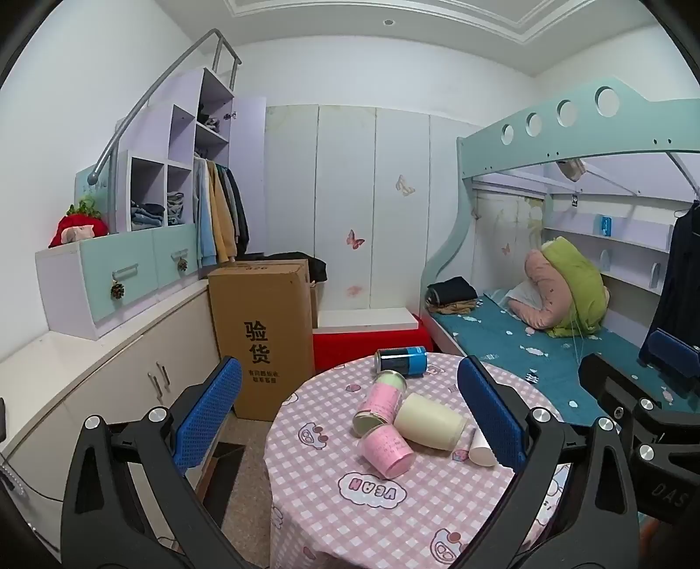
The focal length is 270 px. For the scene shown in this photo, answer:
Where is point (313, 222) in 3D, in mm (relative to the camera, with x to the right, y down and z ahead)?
(-247, -397, 1759)

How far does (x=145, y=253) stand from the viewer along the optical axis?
77.2cm

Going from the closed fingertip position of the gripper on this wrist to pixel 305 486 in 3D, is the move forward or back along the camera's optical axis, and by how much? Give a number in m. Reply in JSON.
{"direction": "forward", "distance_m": 0.166}

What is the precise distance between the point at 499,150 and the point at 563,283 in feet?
2.827

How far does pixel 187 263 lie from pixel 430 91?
1965 mm

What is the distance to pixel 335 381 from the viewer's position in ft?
1.884

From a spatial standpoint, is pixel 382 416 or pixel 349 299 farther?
pixel 349 299

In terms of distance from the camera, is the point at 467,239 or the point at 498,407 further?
the point at 467,239

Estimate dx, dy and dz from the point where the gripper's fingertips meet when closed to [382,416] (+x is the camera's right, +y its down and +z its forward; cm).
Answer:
(5.0, 17.4, 24.9)

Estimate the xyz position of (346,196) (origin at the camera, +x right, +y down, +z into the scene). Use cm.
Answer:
(-2.8, -56.5, 173.5)

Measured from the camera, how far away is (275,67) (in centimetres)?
144.1

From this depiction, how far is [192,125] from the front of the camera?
1022mm

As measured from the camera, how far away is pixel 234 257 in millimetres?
1494

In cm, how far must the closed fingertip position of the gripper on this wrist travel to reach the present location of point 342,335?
143.1

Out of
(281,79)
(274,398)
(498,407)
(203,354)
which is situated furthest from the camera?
(281,79)

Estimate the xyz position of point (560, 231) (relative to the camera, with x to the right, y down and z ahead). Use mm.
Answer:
(1678, -402, 1642)

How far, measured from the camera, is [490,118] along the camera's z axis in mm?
1642

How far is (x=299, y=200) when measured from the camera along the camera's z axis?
1714 mm

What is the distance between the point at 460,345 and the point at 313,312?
0.844 meters

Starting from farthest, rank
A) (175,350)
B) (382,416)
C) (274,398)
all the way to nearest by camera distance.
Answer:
(274,398) → (175,350) → (382,416)

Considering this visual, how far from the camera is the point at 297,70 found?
146.9 centimetres

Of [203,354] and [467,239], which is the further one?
[467,239]

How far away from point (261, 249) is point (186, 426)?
1.742 m

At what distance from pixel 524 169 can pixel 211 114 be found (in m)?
2.402

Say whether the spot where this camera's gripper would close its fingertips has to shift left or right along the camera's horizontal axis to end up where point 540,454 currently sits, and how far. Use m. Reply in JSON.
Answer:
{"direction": "right", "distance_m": 0.050}

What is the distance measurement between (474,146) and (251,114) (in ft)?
4.889

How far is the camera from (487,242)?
1.866 m
